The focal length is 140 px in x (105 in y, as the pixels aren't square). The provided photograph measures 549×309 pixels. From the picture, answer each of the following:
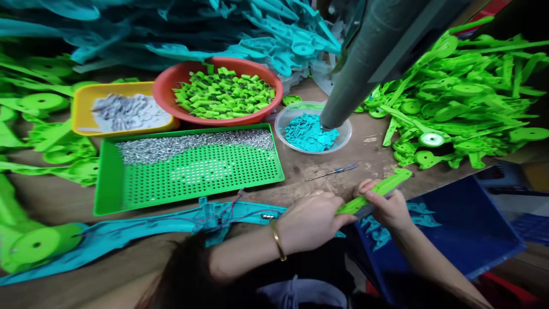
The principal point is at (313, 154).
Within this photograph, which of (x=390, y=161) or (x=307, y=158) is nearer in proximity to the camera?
(x=307, y=158)

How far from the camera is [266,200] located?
25.2cm

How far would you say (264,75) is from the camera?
274mm

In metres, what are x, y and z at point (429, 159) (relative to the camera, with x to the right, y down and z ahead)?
(0.277, 0.015, 0.331)

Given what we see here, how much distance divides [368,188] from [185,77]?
0.41 m

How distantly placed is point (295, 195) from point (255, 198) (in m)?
0.07

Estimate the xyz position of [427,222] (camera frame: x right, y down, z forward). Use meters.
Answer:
(0.622, 0.491, 0.759)

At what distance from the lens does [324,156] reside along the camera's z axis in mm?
302

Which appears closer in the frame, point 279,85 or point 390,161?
point 279,85

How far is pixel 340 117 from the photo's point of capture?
160 millimetres

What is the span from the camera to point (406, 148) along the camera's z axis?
1.080ft

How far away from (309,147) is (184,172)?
22.5 cm

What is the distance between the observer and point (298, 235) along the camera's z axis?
148mm

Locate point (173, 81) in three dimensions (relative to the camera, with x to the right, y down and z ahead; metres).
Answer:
(-0.239, -0.164, 0.235)

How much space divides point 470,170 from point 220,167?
599 millimetres

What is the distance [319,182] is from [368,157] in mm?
142

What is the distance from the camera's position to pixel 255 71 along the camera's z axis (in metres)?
0.28

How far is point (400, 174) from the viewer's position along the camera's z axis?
21.6cm

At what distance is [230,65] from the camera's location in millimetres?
270

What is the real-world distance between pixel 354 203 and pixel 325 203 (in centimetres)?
5.9
